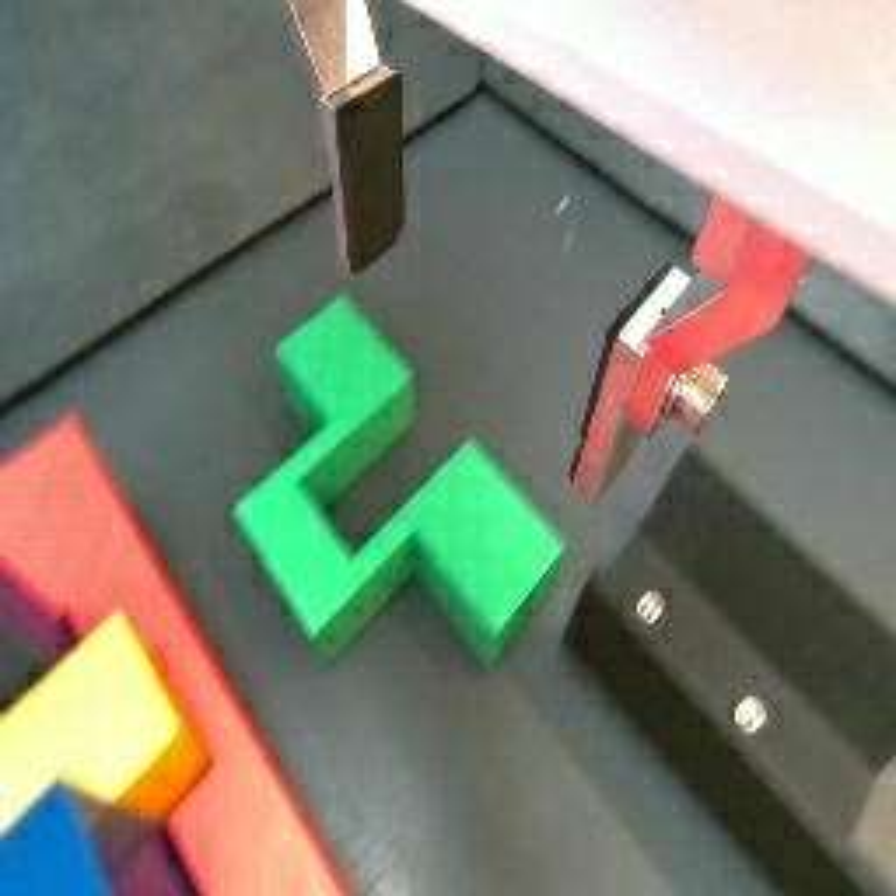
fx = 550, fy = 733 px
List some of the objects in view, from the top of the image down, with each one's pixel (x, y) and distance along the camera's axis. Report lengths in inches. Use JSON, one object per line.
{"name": "green puzzle block", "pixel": [477, 544], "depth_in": 9.5}
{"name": "black metal bracket", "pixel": [750, 670], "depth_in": 9.5}
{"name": "yellow block", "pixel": [103, 726], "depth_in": 6.1}

